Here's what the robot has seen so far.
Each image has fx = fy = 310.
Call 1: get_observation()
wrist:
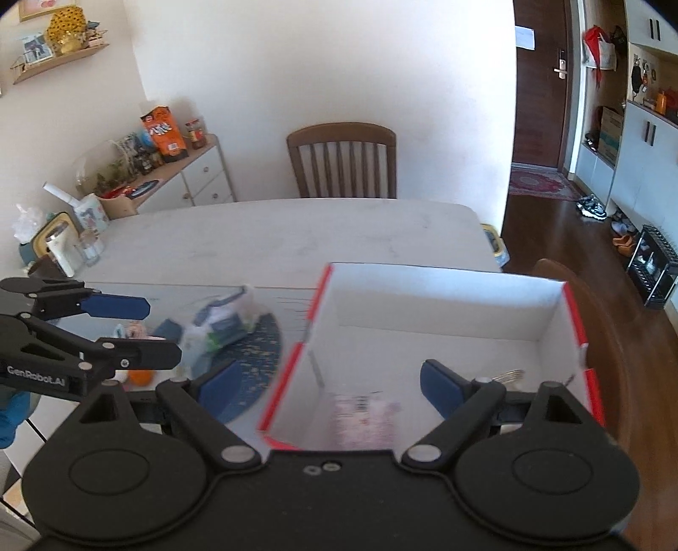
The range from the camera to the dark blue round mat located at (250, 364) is 40.4 centimeters.
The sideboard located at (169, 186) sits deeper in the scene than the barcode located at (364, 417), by 74.5 centimeters.
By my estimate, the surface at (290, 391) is 26.2 centimeters from the camera.
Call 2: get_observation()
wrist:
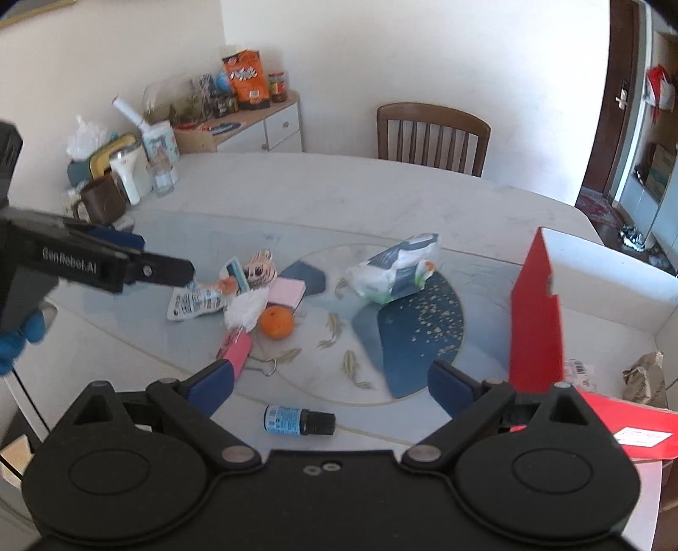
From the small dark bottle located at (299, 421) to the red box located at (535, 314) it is 24.3 centimeters.
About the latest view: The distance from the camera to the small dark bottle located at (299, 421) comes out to 25.2 centimeters.
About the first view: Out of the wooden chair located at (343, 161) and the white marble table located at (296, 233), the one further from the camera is the wooden chair.
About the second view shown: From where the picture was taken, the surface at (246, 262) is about 44.6 centimeters away.
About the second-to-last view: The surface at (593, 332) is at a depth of 32.2 centimeters.
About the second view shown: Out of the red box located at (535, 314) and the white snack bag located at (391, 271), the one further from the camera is the white snack bag.
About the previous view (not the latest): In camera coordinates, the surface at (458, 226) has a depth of 56.6 centimeters.
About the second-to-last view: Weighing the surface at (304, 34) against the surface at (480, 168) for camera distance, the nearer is the surface at (304, 34).
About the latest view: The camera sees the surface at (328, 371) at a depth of 31.5 centimeters.
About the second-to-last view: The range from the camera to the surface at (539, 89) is 191.4 centimeters.
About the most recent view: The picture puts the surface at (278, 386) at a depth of 30.4 centimeters.
